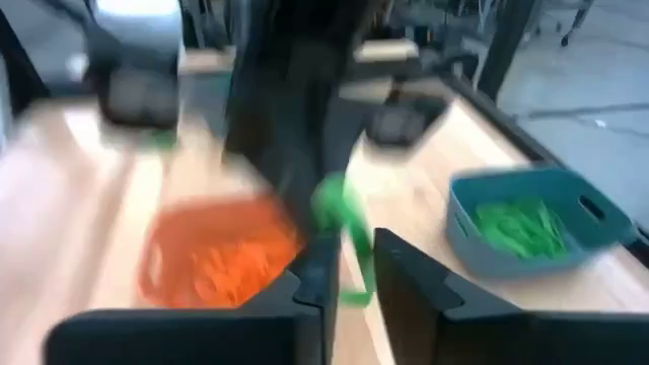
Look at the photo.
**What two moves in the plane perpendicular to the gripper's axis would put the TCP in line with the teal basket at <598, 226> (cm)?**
Right by 26 centimeters, down by 10 centimeters

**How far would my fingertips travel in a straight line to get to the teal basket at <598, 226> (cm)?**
34 centimeters

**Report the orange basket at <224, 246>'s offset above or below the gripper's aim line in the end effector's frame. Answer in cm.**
Down by 11 centimeters

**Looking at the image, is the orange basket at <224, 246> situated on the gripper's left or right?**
Left

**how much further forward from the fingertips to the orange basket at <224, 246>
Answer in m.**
0.18 meters

